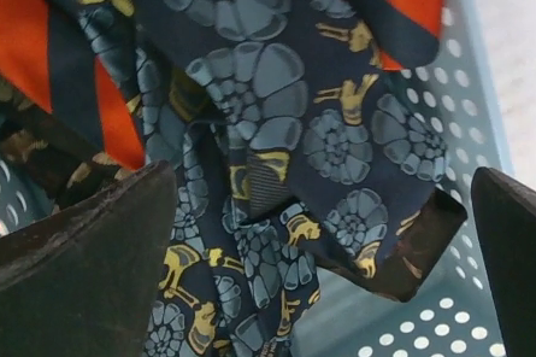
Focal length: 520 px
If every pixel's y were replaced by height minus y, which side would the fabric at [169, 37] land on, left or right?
Left.

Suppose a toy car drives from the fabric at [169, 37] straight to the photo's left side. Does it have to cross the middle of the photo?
No.

